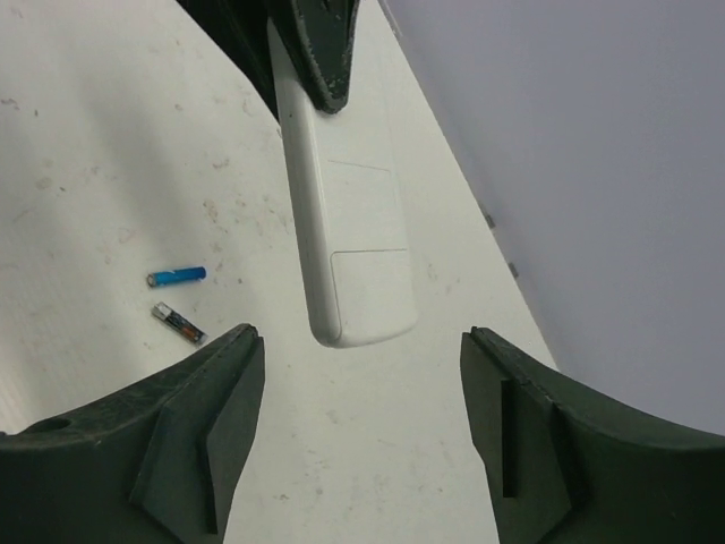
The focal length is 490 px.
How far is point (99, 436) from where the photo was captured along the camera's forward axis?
6.4cm

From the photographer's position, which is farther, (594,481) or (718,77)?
(718,77)

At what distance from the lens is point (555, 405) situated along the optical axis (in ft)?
0.27

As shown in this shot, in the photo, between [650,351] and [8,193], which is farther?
[650,351]

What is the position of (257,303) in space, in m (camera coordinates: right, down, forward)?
(-0.088, 0.026, 0.416)

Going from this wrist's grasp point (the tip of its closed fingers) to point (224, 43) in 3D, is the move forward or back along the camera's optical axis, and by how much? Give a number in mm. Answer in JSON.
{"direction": "forward", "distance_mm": 39}

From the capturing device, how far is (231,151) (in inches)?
18.09

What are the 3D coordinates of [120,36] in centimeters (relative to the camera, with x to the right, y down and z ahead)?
(-20.8, -20.2, 42.3)

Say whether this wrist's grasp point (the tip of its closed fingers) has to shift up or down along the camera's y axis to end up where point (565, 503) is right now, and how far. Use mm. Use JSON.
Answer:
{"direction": "down", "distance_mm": 17}

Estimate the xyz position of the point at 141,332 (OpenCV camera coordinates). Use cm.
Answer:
(-15.1, 4.1, 33.8)

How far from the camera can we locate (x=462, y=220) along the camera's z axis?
2.387 feet

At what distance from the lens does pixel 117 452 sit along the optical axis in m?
0.07

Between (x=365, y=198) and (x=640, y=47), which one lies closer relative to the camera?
(x=365, y=198)

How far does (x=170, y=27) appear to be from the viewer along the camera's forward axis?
18.32 inches

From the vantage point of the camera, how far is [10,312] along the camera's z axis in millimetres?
290

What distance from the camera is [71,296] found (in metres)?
0.32

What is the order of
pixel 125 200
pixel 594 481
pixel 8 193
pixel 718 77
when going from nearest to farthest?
pixel 594 481
pixel 8 193
pixel 125 200
pixel 718 77

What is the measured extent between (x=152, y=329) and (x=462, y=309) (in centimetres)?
40.0

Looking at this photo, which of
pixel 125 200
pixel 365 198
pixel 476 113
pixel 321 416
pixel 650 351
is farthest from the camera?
pixel 476 113

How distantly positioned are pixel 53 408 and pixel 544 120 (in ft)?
2.29

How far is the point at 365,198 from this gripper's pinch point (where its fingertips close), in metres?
0.06

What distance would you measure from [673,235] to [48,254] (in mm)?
708

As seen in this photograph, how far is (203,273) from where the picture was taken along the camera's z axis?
38.1cm

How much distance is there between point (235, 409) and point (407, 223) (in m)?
0.52

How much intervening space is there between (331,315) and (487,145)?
0.69 m

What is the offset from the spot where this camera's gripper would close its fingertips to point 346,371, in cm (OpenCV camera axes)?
(-1.5, 7.3, 30.5)

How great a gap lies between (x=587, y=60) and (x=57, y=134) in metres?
0.65
